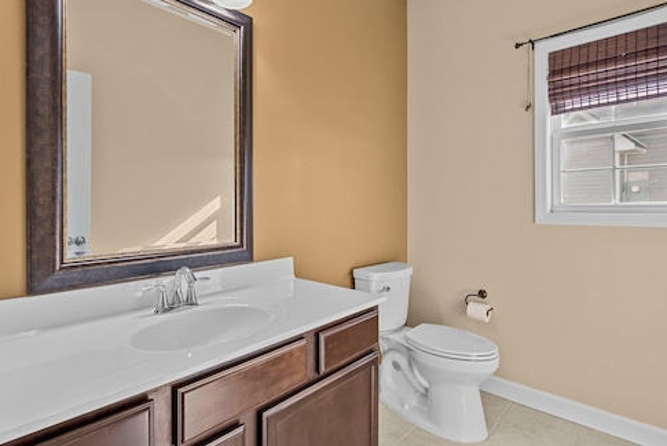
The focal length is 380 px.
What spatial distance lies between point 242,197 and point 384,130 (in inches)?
48.5

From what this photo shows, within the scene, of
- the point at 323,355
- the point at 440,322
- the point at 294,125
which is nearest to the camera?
the point at 323,355

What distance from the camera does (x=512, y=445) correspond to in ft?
6.38

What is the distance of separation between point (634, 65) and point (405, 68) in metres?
1.26

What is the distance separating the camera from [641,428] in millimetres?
1987

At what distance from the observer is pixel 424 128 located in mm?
2610

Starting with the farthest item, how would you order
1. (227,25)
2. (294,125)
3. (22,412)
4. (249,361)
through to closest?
(294,125) → (227,25) → (249,361) → (22,412)

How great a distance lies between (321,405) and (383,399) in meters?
1.17

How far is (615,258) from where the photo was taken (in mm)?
2016

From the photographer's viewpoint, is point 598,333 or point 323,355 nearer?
point 323,355

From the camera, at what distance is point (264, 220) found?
1.72 meters

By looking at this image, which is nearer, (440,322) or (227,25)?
(227,25)

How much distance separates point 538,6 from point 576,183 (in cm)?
102

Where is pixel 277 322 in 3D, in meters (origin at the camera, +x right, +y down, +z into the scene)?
(-0.17, 0.29, 1.13)

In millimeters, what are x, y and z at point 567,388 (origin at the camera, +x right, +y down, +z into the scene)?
(1261, 892, 2197)

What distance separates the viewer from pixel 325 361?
3.97 feet

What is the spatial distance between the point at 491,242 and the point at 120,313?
6.68 feet

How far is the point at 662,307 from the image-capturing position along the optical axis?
1.92 meters

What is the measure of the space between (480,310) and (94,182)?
2.07 metres

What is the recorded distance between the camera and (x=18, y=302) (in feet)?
3.24

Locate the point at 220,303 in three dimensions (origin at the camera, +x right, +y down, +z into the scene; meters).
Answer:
(-0.39, 0.27, 1.31)

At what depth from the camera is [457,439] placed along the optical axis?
6.41ft
